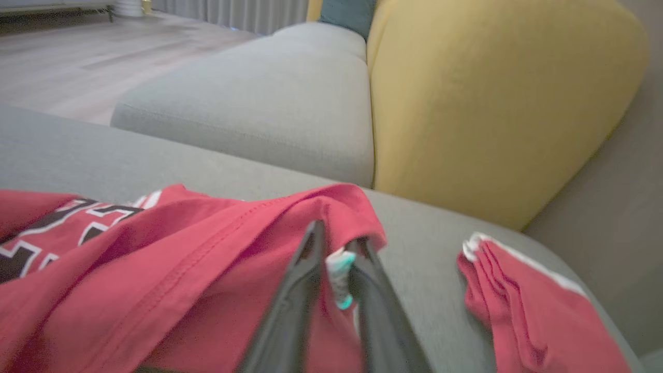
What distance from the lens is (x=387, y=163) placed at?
1.724 feet

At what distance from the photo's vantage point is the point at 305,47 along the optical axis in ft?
3.623

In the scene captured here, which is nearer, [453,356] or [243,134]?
[453,356]

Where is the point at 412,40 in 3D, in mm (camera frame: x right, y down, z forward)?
(184, -383, 574)

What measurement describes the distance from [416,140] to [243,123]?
0.334 metres

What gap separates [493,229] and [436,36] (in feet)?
1.093

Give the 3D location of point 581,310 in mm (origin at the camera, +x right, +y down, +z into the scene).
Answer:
(251, 103, 244)

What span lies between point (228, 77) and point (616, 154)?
78.0 cm

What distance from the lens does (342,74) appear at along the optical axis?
925 millimetres

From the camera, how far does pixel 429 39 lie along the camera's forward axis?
45.1 centimetres

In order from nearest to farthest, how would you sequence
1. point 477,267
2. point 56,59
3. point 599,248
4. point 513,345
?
point 513,345, point 477,267, point 599,248, point 56,59

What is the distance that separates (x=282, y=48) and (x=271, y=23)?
2752 mm

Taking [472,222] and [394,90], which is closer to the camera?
[472,222]

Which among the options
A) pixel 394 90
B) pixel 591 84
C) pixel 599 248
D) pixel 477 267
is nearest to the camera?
pixel 477 267

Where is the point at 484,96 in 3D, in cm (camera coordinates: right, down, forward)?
(22.1, -16.1, 36.4)

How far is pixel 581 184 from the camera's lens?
427 mm

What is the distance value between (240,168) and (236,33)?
11.368ft

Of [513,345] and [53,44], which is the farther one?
[53,44]

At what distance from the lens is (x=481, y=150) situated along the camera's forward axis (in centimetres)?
40.9

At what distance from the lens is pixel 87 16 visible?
2254 mm

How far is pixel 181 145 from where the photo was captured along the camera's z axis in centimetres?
35.6

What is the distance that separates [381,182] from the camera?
21.46 inches

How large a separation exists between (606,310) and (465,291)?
0.308 metres
